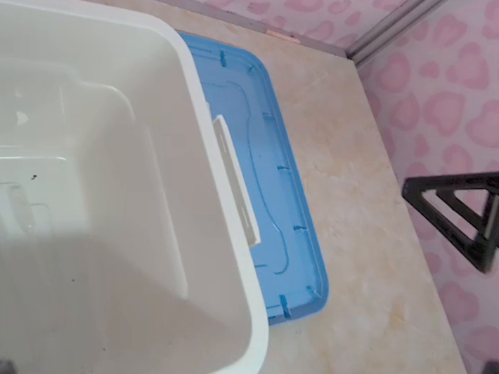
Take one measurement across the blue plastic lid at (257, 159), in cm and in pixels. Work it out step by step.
Real size ≈ 33.9 cm
Edges: (222, 43), (305, 316)
Size in the image = √((305 − 222)² + (316 − 43)²) = 285 px
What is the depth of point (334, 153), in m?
0.712
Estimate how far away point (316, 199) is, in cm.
63.7
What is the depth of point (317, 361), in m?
0.518
